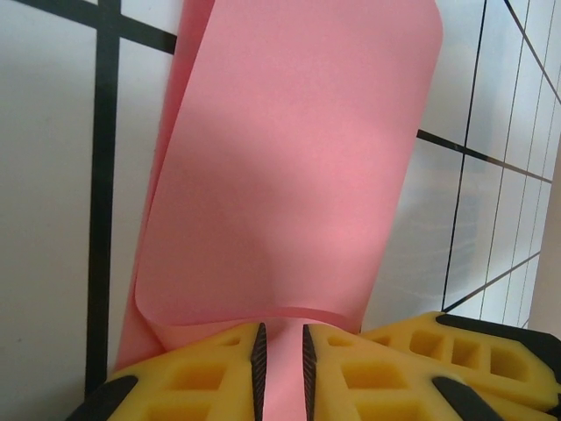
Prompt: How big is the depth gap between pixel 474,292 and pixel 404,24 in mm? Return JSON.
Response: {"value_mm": 132}

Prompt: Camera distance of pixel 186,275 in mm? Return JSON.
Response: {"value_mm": 80}

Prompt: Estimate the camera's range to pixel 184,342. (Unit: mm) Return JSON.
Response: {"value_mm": 82}

